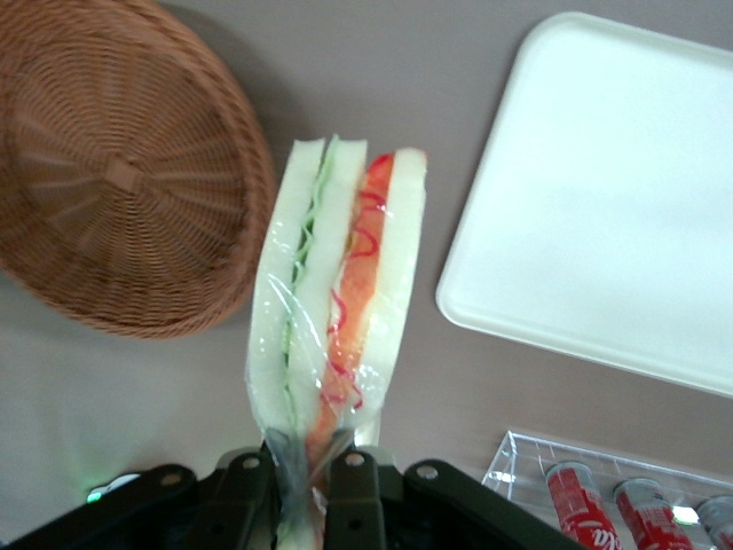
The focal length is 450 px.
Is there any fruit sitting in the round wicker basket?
No, the basket is empty.
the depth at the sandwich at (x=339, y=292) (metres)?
approx. 0.137 meters
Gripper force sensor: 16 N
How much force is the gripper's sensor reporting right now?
16 N
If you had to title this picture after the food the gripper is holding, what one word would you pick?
Sandwich
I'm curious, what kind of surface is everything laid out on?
Everything is on a plain, greyish flat surface.
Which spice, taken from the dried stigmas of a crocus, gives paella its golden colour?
Saffron
